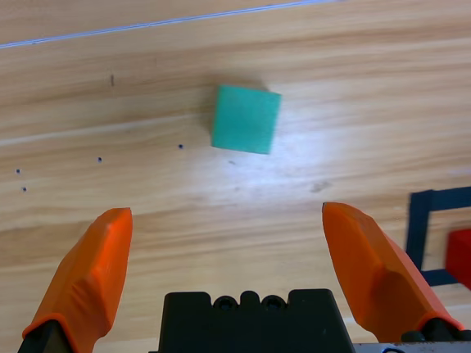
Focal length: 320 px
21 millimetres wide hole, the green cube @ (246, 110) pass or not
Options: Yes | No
No
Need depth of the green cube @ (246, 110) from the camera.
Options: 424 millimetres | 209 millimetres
209 millimetres
